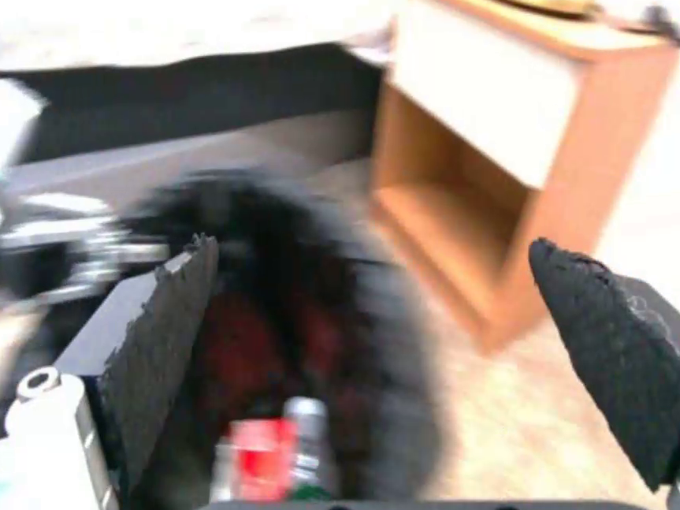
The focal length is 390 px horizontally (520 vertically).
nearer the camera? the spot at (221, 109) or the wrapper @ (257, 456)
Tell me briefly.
Pretty sure it's the wrapper @ (257, 456).

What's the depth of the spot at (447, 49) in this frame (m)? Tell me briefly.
The camera is 0.665m from the spot at (447, 49).

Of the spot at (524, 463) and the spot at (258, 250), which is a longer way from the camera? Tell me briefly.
Looks like the spot at (524, 463).

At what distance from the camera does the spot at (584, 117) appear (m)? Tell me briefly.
The depth is 0.539m.

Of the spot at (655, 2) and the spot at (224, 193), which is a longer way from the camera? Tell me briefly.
The spot at (655, 2) is further.

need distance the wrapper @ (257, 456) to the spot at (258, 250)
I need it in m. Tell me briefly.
It's about 0.171m.

